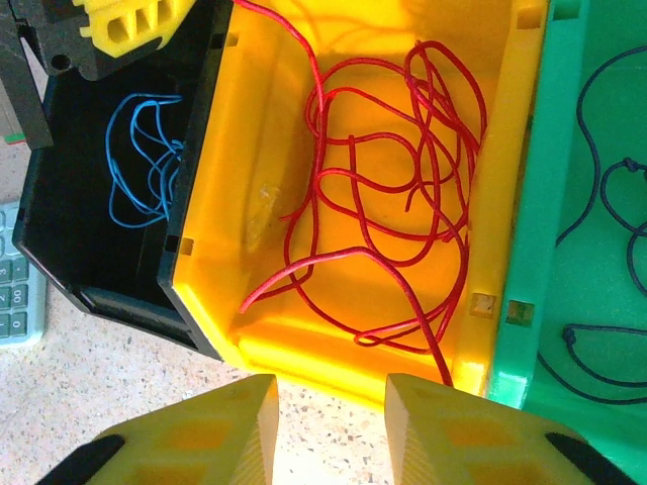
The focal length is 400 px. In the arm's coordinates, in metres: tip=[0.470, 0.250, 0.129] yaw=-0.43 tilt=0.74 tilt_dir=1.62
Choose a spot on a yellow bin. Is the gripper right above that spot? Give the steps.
Yellow bin: pixel (303, 349)
Spot straight below the gripper: (410, 356)
Error right in the image ≈ -0.042 m
Error up in the image ≈ 0.005 m
Image right, in the arm's axes = (cos(yaw), sin(yaw)) = (cos(-0.43), sin(-0.43)) = (0.909, -0.417)
Image up, in the arm's axes = (-sin(yaw), cos(yaw)) = (0.417, 0.909)
Move = error right × image right + error up × image up = -0.042 × (0.909, -0.417) + 0.005 × (0.417, 0.909) = (-0.036, 0.022) m
Goal = tip + move = (0.470, 0.250) + (-0.036, 0.022) = (0.434, 0.272) m
Length of the move = √((-0.036)² + 0.022²) = 0.042 m
Lined up (within 0.02 m)? 0.042 ≥ 0.02, so no
